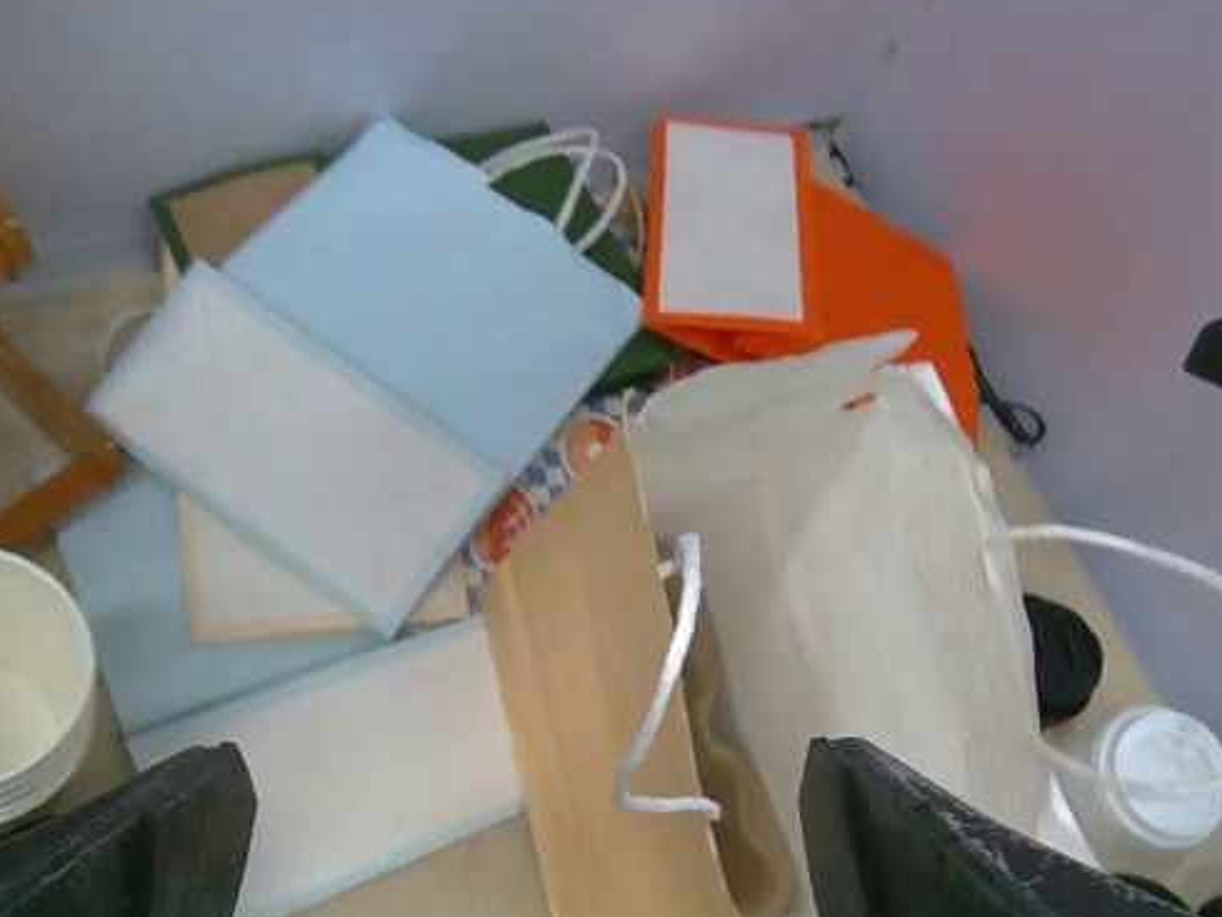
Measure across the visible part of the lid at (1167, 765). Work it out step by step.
Physical size ≈ 8.4 cm
Edge pixels: (1167, 710), (1167, 845)
Size in pixels = 845 - 710 = 135 px
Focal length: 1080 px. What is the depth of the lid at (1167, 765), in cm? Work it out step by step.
Distance = focal length · physical size / size in pixels = 1080 · 8.4 / 135 = 67.2 cm
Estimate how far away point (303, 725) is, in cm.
55.2
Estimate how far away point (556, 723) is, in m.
0.52
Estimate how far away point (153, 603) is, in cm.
55.8
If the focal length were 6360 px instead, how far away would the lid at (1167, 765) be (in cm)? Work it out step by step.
Distance = focal length · physical size / size in pixels = 6360 · 8.4 / 135 = 395.7 cm
